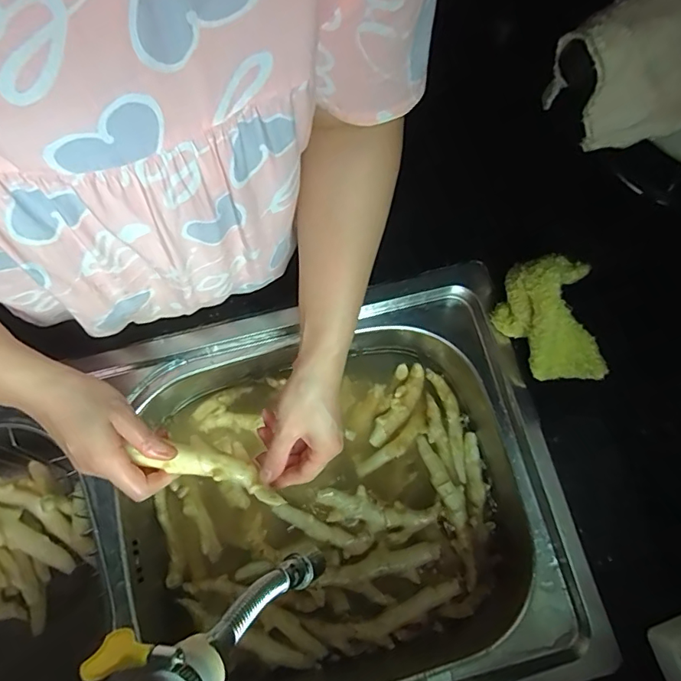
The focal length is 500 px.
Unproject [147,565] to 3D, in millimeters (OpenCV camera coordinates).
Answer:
(-210, 249, 537)

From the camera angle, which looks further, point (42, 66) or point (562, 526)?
point (562, 526)

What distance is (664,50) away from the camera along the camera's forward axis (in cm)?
31.5

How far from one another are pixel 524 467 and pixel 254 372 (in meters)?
0.320

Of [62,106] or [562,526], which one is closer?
[62,106]

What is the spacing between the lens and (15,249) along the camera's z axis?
29.1 cm

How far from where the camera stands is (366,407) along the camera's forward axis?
60.2 cm

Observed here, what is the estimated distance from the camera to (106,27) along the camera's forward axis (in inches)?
8.32

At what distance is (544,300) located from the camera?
455 millimetres

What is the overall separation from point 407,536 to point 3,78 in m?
0.522

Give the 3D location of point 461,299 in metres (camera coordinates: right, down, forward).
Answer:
(0.132, -0.041, 0.536)

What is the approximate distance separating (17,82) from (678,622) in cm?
59.4

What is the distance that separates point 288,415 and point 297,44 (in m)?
0.264

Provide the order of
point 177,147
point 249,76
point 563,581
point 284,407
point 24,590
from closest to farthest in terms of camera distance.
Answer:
1. point 249,76
2. point 177,147
3. point 284,407
4. point 563,581
5. point 24,590

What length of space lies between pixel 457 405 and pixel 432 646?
0.866ft

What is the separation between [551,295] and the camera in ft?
1.496

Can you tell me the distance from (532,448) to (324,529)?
0.806ft

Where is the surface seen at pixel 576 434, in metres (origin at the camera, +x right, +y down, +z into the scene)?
(0.269, 0.109, 0.555)

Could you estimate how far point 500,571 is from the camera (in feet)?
1.767

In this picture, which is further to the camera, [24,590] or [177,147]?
[24,590]

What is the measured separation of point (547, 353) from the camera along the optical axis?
475 mm

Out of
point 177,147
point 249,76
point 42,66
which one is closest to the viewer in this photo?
point 42,66

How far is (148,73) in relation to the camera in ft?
0.766
